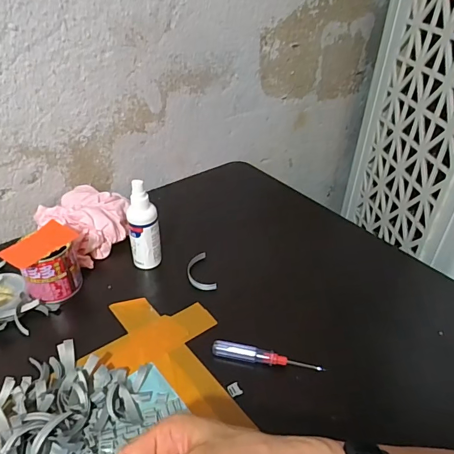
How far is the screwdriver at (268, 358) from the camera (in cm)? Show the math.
Edge pixels: (211, 347), (324, 369)
Real size parallel to the image plane ≈ 12.6 cm
Apparent size = √((324 - 211)² + (369 - 347)²) = 115 px
Focal length ≈ 390 px
Distance from the camera = focal length × real size / apparent size = 390 × 12.6 / 115 = 42.7 cm
